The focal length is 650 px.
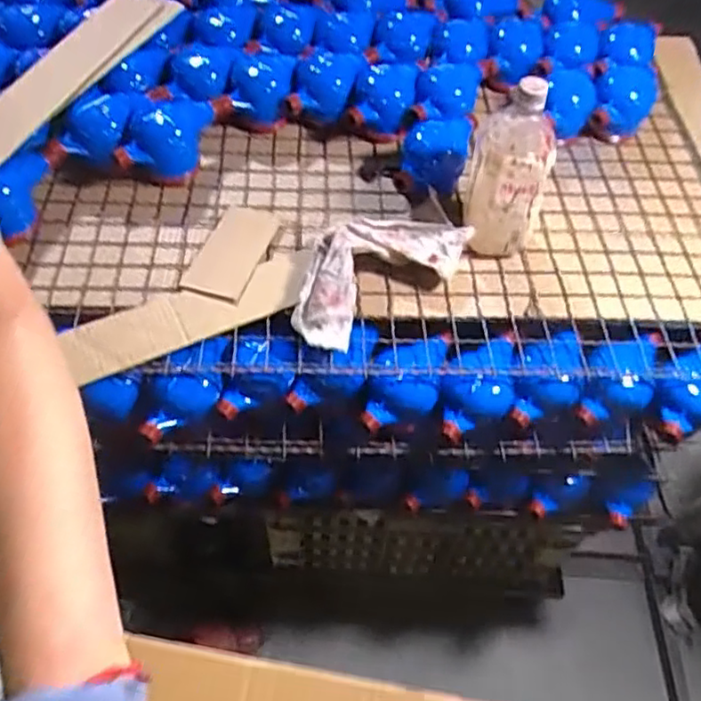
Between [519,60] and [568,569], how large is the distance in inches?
39.30

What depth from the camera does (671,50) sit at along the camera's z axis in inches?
39.36

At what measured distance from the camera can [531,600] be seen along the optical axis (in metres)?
1.153

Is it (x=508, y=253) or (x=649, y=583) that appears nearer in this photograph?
(x=508, y=253)

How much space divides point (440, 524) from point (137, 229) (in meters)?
0.586

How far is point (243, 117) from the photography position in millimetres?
884

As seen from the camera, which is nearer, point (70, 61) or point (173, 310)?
point (173, 310)

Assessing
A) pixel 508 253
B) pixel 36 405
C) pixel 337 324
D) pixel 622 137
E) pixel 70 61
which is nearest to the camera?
pixel 36 405

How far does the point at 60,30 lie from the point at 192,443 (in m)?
0.659

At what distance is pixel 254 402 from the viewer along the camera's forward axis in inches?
29.13

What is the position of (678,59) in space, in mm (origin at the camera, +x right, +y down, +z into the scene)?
(499, -444, 984)

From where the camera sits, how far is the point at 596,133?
94.9 cm

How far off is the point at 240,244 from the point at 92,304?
0.187 metres

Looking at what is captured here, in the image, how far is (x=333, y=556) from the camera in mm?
1089

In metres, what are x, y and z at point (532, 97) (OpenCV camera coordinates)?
(0.183, -0.255, 0.650)

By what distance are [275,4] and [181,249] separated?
479 mm

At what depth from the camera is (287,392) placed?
2.402 feet

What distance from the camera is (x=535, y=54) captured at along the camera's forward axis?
0.995 meters

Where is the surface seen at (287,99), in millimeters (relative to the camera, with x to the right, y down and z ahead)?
(-89, -356, 916)

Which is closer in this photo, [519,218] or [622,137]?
[519,218]

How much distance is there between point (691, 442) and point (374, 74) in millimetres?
641

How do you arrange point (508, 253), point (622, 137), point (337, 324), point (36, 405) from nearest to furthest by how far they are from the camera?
point (36, 405)
point (337, 324)
point (508, 253)
point (622, 137)

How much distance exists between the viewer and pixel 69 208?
0.835m
